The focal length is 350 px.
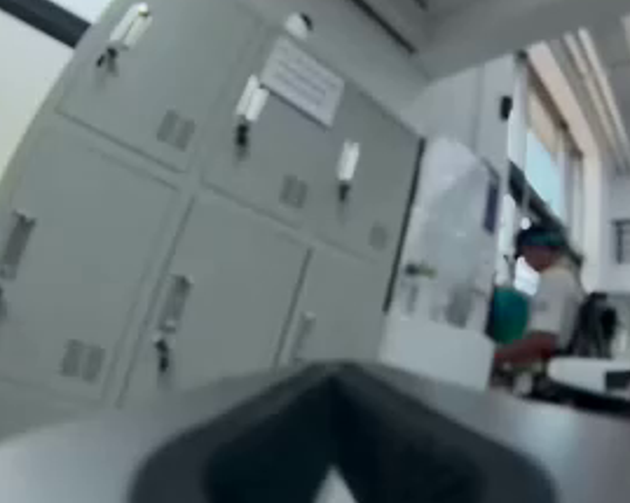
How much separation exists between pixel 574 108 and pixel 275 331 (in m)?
5.382

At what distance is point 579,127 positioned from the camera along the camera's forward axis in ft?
14.087

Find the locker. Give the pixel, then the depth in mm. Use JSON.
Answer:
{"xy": [195, 223], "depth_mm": 663}

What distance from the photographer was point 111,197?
0.570 m

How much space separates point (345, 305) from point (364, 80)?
1.136 meters

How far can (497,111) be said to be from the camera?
2338mm

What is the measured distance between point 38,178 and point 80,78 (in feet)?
0.634

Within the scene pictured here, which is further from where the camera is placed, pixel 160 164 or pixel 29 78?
pixel 29 78

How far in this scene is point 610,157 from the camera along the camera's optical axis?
4903mm

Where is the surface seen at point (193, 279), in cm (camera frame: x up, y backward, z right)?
(-5.7, -66.7, -23.3)

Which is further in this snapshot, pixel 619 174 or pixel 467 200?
pixel 619 174

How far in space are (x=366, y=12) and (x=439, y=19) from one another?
1.451 feet

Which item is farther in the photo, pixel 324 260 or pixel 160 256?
pixel 324 260

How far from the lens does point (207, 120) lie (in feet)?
2.169

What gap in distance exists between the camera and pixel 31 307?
502mm

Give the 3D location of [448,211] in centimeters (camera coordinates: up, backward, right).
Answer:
(13.4, -120.0, 47.5)

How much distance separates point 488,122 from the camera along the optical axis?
7.382 ft

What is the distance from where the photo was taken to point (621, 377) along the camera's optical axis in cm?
25.3
